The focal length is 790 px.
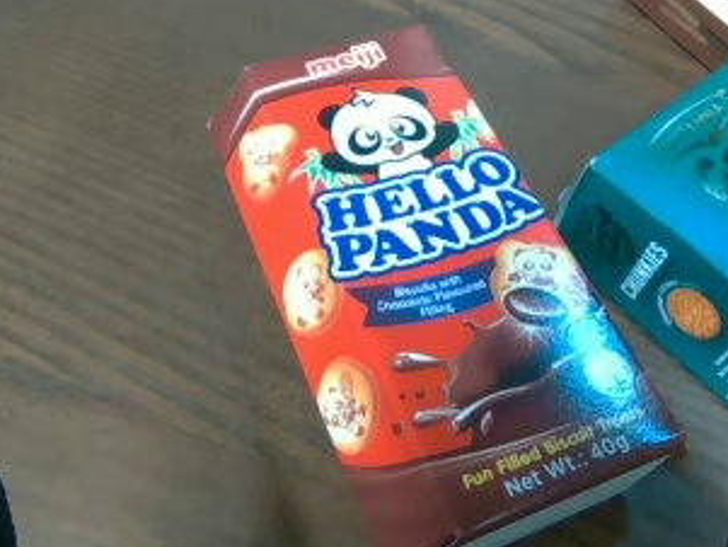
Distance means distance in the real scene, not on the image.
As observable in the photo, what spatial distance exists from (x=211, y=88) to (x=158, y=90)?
0.060 ft

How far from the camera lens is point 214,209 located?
0.244 meters

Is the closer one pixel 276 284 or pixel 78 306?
pixel 276 284

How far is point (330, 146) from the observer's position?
21.0cm

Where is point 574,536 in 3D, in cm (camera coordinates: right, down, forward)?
(5.3, 6.6, 20.0)

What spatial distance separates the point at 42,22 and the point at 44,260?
0.343 ft

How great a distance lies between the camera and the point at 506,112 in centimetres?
27.8

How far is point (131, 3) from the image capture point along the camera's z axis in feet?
0.956

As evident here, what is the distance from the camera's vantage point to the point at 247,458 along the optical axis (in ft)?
0.667

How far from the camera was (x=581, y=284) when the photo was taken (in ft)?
0.629

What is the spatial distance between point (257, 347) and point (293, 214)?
0.042 meters

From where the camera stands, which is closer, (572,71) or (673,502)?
(673,502)

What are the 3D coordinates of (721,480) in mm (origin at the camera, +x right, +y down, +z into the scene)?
(96, 55, 212)

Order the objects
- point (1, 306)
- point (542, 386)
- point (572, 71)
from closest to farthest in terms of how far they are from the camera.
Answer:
point (542, 386)
point (1, 306)
point (572, 71)

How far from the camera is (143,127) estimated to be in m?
0.259

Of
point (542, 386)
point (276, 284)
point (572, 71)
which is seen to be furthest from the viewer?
point (572, 71)

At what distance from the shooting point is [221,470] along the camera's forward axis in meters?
0.201

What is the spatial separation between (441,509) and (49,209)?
0.151 meters

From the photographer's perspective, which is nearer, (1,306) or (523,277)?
(523,277)

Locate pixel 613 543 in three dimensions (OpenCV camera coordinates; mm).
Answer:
(63, 68, 200)

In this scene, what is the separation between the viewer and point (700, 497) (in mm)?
209

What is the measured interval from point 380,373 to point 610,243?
8.6 cm

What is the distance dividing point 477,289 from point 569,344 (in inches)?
0.98
